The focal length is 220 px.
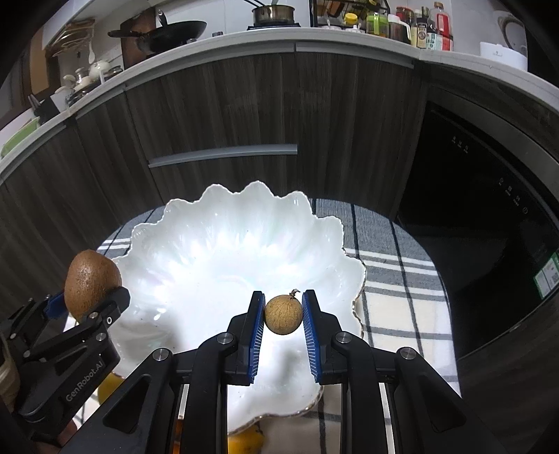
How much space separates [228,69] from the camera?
0.466 m

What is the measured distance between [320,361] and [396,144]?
2.451ft

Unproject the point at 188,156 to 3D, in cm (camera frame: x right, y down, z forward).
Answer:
(-34.5, -30.7, 68.9)

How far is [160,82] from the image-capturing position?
0.469 m

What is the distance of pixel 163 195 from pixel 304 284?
0.831 metres

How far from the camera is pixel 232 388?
164 mm

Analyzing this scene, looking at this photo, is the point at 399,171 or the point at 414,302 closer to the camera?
the point at 414,302

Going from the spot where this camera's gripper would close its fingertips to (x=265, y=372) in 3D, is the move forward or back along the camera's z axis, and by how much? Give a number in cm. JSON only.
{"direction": "forward", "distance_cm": 4.8}

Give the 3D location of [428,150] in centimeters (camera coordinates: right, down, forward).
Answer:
(43.9, -27.1, 49.9)

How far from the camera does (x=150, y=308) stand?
22.2 cm

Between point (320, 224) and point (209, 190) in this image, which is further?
point (209, 190)

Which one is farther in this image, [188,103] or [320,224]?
[188,103]

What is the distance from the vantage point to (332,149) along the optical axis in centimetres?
65.1

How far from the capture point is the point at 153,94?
497 mm

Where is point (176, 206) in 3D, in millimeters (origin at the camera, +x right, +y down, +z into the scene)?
(-147, -47, 270)

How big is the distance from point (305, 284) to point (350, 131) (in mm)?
564

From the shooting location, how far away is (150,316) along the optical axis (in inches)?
8.49

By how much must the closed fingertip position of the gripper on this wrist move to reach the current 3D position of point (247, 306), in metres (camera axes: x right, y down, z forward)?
(-0.041, 0.037, 0.103)

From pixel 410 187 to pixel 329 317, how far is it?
74.7 centimetres

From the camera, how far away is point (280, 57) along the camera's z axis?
0.437 m

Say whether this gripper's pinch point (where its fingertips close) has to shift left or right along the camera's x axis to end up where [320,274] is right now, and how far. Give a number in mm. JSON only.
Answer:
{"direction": "right", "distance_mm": 40}

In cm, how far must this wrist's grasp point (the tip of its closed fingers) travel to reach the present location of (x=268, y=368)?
10.2

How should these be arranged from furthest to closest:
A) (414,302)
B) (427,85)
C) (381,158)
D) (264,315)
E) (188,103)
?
(381,158) → (188,103) → (427,85) → (414,302) → (264,315)

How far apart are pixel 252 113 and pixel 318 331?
26.17 inches

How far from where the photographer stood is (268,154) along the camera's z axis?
68.1 centimetres

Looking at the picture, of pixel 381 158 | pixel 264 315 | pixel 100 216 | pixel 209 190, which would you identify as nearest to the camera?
pixel 264 315

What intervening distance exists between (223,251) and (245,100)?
50.9 centimetres
